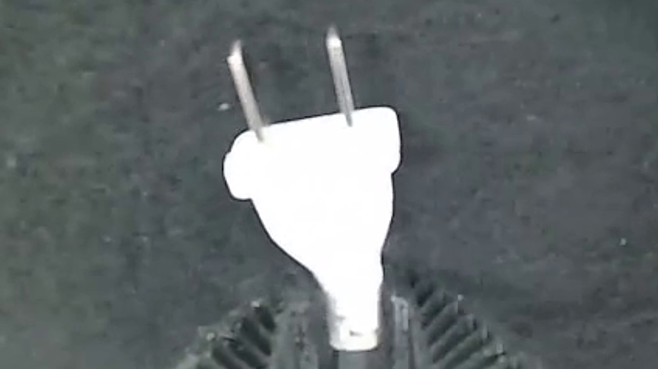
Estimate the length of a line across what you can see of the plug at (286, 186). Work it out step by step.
Actual size ≈ 2.4 cm
Endpoints: (227, 184), (392, 191)
Size in pixels = √((392 - 227)² + (191 - 184)²) = 165 px
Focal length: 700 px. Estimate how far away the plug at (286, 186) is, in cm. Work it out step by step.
Distance = focal length × actual size / size in pixels = 700 × 2.4 / 165 = 10.2 cm
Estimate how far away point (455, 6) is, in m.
0.097
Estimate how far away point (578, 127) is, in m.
0.105
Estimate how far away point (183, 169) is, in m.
0.106
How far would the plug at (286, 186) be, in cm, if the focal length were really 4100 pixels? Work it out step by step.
Distance = focal length × actual size / size in pixels = 4100 × 2.4 / 165 = 59.6 cm
